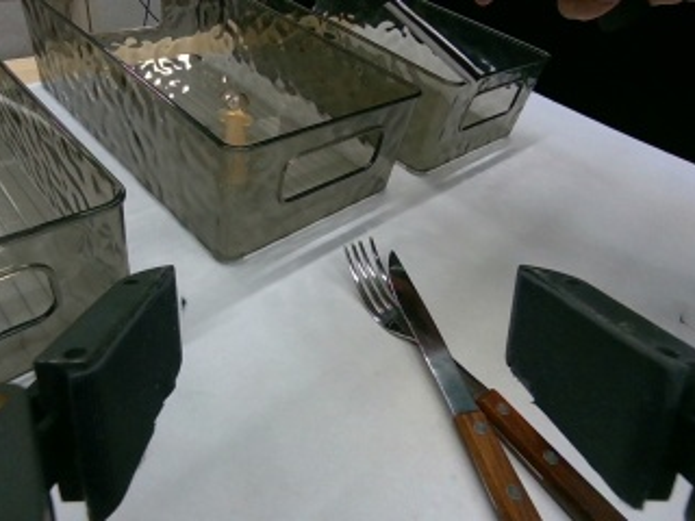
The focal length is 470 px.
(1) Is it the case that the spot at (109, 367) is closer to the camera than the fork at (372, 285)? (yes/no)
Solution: Yes.
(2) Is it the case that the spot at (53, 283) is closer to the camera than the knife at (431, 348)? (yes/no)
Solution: Yes.
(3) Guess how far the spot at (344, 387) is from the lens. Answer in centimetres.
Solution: The depth is 22.4 centimetres.
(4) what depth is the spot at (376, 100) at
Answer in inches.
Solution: Its depth is about 12.9 inches.
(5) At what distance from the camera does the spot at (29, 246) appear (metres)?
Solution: Depth: 0.153 metres.
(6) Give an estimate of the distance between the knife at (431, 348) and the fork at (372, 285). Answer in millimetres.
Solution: Best guess: 51 millimetres.
